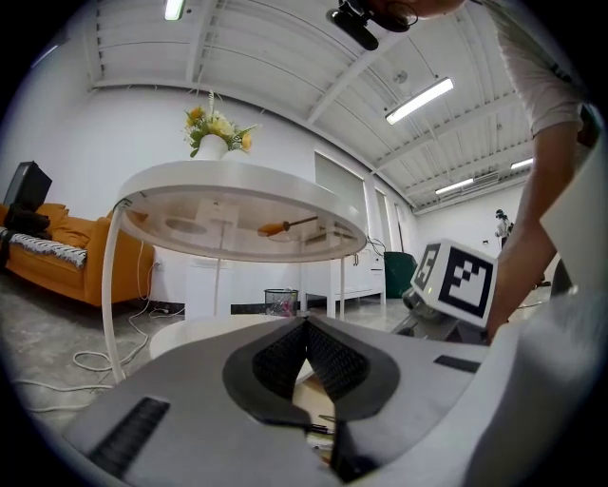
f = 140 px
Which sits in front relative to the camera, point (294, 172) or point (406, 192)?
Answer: The nearer to the camera, of point (294, 172) and point (406, 192), is point (294, 172).
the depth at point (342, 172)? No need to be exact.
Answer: From where the picture was taken, point (342, 172) is about 269 centimetres away.
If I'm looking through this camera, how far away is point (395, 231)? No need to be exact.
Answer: From the look of it, point (395, 231) is 356 centimetres from the camera.
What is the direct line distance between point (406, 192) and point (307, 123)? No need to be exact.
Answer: A straight line from point (406, 192) to point (307, 123) would be 368 centimetres long.
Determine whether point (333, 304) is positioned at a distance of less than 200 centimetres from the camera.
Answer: Yes.
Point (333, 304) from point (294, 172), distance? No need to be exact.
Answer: Point (333, 304) and point (294, 172) are 171 centimetres apart.
